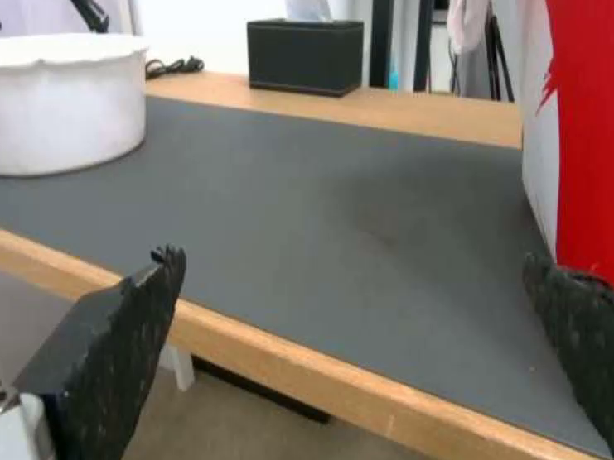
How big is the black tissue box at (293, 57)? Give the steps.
Real span ≈ 22.3 cm
Opposite edges: (249, 56), (361, 59)
Apparent span = √((361 − 249)² + (59 − 56)²) = 112 px
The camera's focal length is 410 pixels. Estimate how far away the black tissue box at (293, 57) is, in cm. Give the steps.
Distance = focal length × real span ÷ apparent span = 410 × 22.3 ÷ 112 = 81.6 cm
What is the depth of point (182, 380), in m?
1.321
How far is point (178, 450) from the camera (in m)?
1.150
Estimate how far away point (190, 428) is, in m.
1.204
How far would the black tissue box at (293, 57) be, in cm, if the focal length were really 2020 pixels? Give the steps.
Distance = focal length × real span ÷ apparent span = 2020 × 22.3 ÷ 112 = 402.2 cm
